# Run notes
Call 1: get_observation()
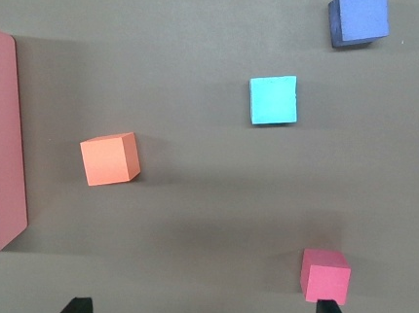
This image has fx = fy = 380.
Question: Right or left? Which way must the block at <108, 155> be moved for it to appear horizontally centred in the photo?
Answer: right

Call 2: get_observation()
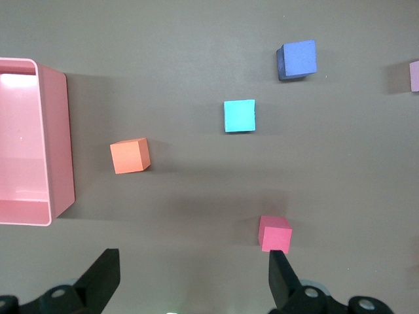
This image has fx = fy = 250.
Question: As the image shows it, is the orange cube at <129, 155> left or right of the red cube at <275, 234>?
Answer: left

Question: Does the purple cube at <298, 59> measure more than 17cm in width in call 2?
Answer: no

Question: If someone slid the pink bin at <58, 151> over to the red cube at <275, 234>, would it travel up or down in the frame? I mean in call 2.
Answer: down

